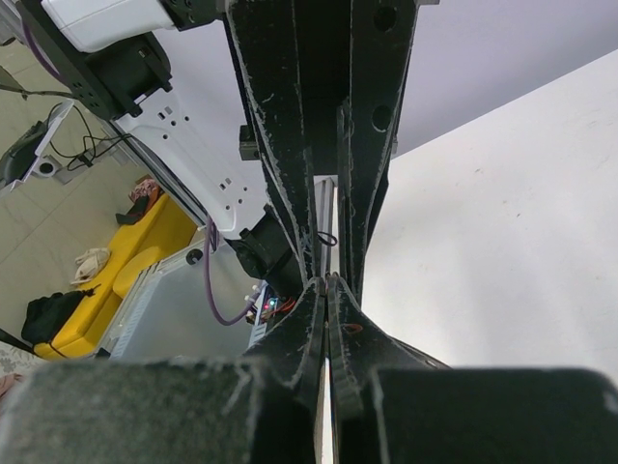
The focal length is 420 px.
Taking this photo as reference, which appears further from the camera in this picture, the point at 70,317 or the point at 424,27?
the point at 70,317

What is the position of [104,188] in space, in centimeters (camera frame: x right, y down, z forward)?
(-155.6, -32.8, 326.5)

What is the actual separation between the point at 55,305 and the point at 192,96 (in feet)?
7.011

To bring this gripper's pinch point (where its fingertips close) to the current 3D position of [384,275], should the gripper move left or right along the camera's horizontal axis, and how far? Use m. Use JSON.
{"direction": "right", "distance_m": 0.096}

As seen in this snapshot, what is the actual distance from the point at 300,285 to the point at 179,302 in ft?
1.103

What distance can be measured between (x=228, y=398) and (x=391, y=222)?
620mm

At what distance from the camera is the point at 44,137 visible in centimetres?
73.0

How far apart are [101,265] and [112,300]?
0.371m

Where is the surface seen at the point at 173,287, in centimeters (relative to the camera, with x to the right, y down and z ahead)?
(-29.0, 12.0, 91.0)

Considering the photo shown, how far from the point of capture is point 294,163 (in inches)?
6.17

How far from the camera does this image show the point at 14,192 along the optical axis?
2.641m

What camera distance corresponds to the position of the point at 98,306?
2.378 meters

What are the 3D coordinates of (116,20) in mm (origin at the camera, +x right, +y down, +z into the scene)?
(-158, -174, 351)

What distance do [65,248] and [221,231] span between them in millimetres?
2686

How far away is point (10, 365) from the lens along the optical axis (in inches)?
86.87

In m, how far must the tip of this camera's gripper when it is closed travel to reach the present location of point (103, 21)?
0.339

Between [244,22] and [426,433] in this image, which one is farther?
[244,22]

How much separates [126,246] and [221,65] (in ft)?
7.724

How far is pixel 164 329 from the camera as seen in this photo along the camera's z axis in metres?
0.795

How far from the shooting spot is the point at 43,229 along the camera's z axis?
2.725 m

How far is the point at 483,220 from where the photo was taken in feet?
1.725

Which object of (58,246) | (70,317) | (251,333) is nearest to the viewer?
(251,333)

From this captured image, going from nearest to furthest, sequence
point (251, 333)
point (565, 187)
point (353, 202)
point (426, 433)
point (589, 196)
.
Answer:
point (426, 433) < point (353, 202) < point (589, 196) < point (565, 187) < point (251, 333)

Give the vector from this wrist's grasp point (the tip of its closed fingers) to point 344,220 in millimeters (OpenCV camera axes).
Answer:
(7, -23, 11)

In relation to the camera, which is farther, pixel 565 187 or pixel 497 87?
pixel 497 87

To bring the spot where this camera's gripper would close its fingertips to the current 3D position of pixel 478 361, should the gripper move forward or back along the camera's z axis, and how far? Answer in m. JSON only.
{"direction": "forward", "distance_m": 0.241}

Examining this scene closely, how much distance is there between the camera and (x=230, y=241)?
57.6 cm
